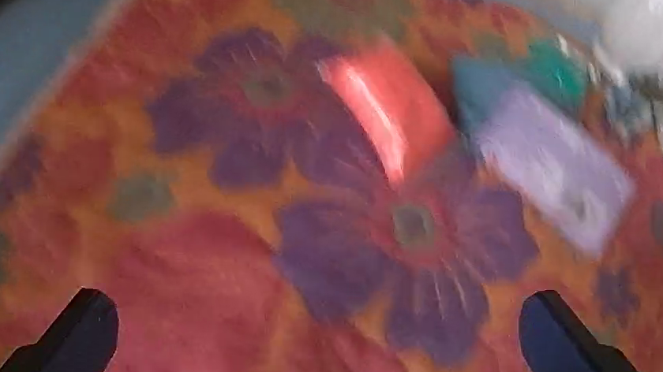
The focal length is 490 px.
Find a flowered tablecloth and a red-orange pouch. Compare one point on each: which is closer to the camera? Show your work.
Flowered tablecloth: at (195, 321), depth ~ 15.7 cm
Red-orange pouch: at (384, 109), depth ~ 20.4 cm
Depths: 15.7 < 20.4
Closer: flowered tablecloth
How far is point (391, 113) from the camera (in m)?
0.20
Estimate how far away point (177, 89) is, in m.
0.23
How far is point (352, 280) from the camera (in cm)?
17.9
